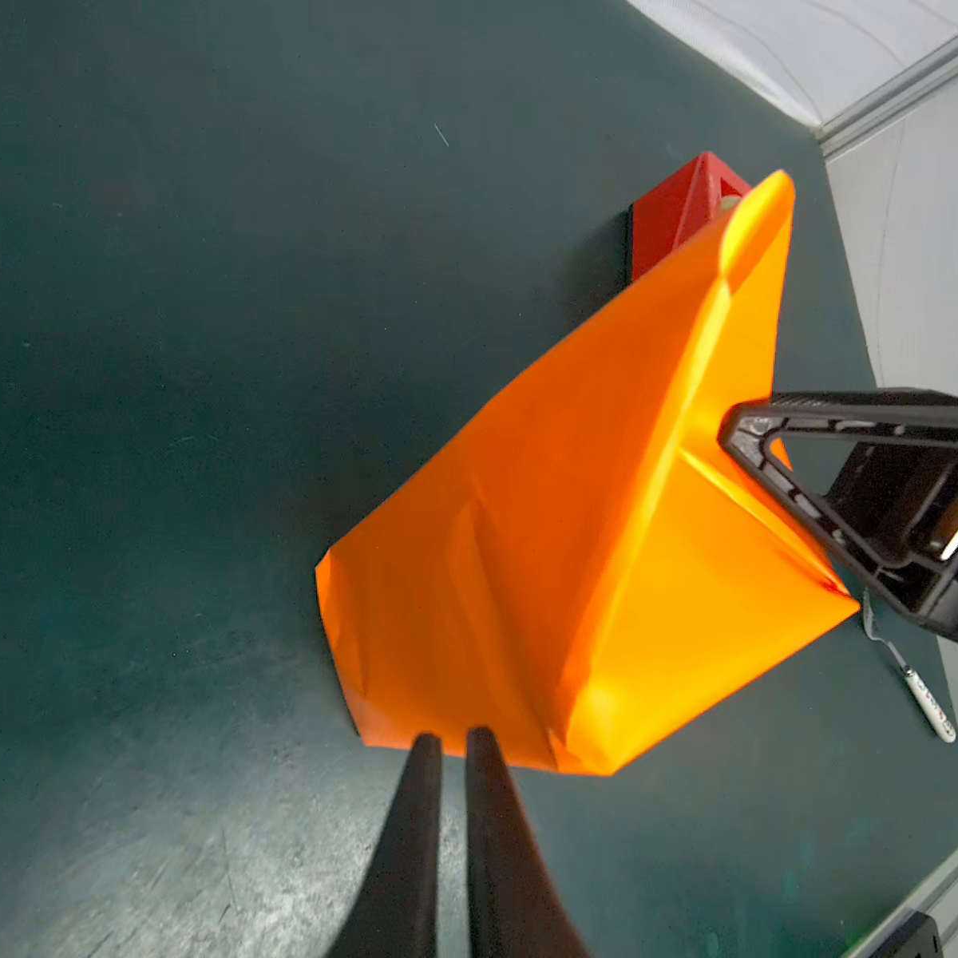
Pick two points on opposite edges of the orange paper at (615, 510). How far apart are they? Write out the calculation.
Physical span ≈ 10.4 cm
Opposite edges: (514, 380), (748, 681)
Span in pixels = √((748 - 514)² + (681 - 380)²) = 381 px
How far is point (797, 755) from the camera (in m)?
0.38
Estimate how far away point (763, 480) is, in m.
0.19
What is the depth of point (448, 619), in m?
0.15
